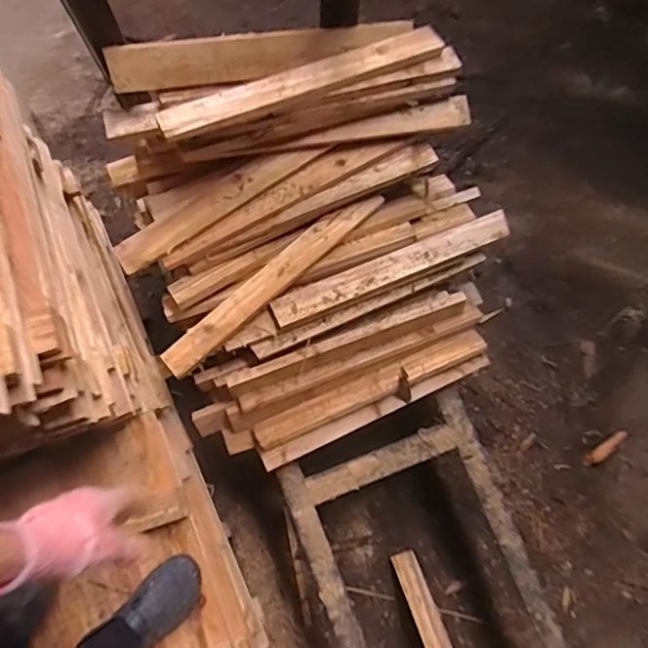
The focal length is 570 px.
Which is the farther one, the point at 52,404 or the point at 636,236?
the point at 636,236

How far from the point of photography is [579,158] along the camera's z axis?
4.979ft

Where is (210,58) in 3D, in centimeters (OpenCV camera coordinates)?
(-17.7, -41.3, 88.3)

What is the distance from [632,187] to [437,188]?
72.5 cm

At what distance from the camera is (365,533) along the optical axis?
131.1cm

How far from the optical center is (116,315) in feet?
3.42

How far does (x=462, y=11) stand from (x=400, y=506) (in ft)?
4.39

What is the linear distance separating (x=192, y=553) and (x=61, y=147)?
1.10 m

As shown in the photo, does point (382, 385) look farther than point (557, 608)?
No

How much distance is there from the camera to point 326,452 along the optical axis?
1.13 m

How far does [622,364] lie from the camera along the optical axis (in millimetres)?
1412

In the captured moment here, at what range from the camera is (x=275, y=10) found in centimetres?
154.8

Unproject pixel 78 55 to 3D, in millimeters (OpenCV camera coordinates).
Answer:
(-645, -707, 1494)

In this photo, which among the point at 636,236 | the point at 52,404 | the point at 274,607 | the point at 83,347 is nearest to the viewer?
the point at 52,404

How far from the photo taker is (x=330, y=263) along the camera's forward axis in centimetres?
105.0

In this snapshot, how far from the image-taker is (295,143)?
97.3cm

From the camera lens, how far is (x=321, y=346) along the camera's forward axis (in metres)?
1.07

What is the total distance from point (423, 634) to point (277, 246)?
86.7 centimetres

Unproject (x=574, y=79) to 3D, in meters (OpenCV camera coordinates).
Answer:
(0.686, -0.670, 1.558)

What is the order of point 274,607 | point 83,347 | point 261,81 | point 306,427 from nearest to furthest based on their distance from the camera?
1. point 83,347
2. point 261,81
3. point 306,427
4. point 274,607

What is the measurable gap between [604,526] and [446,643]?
48.2cm

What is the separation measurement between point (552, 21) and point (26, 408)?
163.3 cm

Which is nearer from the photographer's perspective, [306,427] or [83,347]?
[83,347]
